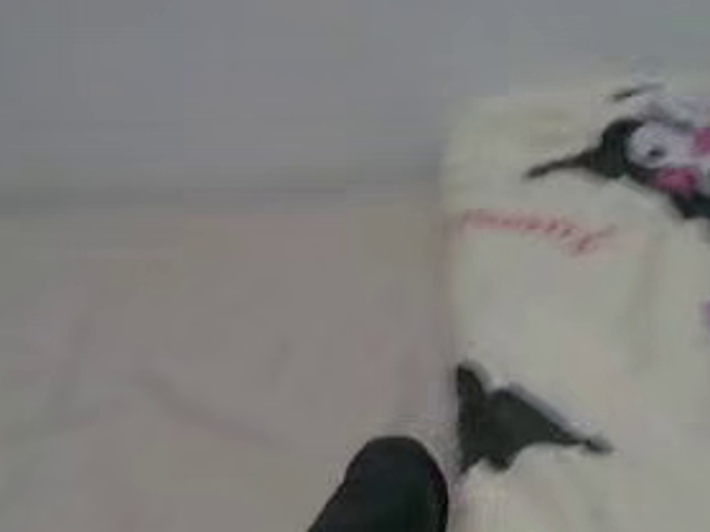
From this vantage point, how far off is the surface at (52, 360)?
94.7 cm
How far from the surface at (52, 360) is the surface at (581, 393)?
48.3 cm
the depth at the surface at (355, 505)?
8.8 cm
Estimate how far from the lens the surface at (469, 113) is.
111.1 cm
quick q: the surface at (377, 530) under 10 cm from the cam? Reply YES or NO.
YES
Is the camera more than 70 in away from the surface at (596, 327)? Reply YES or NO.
NO
